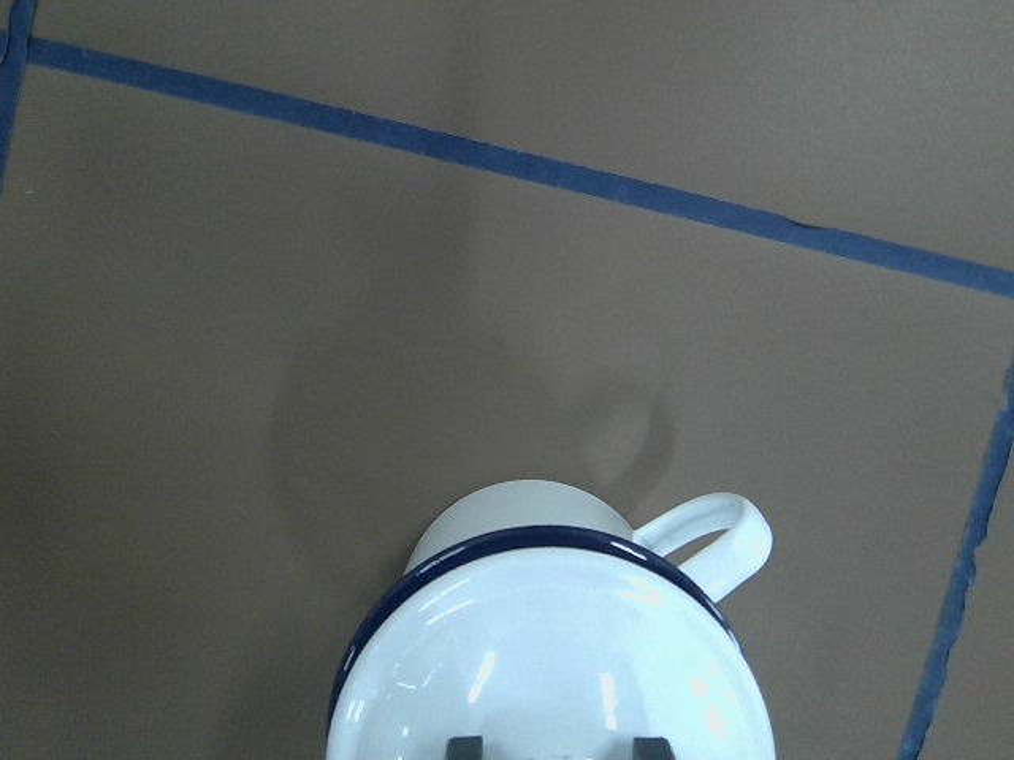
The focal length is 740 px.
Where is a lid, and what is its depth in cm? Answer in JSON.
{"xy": [553, 664], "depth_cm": 16.0}
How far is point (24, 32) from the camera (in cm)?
26.7
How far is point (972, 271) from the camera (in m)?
0.276
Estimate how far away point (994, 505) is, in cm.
28.3
